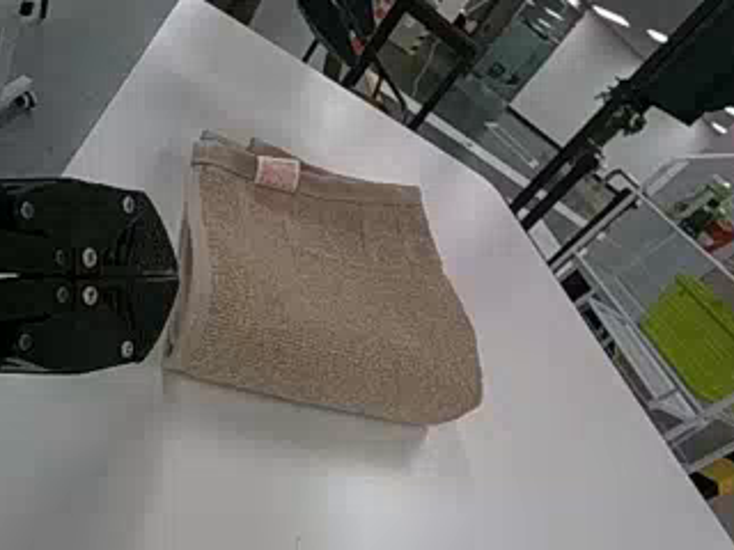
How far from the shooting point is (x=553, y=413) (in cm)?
41.6

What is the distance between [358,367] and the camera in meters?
0.24

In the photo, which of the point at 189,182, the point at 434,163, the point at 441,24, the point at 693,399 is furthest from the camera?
the point at 441,24

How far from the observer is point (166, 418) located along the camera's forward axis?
0.666 ft

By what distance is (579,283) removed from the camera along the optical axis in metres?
2.62

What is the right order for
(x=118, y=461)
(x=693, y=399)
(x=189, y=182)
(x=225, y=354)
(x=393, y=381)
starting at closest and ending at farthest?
(x=118, y=461), (x=225, y=354), (x=393, y=381), (x=189, y=182), (x=693, y=399)

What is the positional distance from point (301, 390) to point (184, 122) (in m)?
0.26

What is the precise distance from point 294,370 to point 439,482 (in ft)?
0.37

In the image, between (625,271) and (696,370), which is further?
(625,271)

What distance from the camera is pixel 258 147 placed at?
0.34 metres

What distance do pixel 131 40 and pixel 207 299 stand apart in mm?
2651

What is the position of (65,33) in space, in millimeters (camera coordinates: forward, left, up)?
(2023, 1276, 1023)

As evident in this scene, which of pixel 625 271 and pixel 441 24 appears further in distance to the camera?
pixel 625 271

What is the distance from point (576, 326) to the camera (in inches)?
24.48

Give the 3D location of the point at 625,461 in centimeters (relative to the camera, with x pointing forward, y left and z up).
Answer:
(43.5, -22.0, -16.0)

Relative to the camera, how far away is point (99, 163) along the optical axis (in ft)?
0.95

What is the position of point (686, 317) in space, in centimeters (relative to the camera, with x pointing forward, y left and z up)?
(141.8, -88.7, -11.8)

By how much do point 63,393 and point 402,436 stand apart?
6.93 inches

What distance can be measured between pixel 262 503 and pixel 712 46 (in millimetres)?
2155

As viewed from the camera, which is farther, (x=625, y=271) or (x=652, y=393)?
(x=625, y=271)

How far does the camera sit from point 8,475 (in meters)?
0.15

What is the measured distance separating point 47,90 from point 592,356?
191.1 cm

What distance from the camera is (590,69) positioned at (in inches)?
292.39
